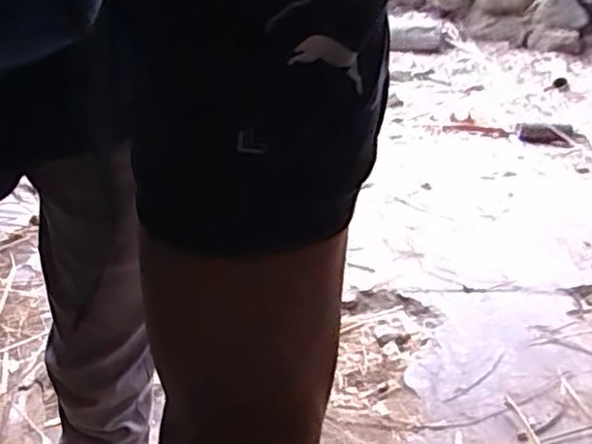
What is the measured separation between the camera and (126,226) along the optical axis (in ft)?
1.727

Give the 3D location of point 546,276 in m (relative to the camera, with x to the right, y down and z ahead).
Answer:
(0.597, 0.146, 1.857)

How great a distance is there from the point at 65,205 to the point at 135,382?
186 mm

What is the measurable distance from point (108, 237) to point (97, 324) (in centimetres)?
9.5

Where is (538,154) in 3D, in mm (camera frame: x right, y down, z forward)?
(792, -219, 2596)

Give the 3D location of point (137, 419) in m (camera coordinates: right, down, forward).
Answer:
(-0.158, 0.196, 0.632)

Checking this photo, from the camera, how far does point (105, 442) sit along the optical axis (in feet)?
2.005

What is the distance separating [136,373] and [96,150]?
23.4 centimetres

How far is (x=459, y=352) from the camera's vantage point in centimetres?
147.8

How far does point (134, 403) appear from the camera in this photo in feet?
2.078

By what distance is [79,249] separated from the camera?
1.804ft

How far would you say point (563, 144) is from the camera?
2.707m

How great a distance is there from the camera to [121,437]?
24.13 inches

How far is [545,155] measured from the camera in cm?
259.5

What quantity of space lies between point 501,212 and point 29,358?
4.626ft

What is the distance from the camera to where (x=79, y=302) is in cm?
56.1
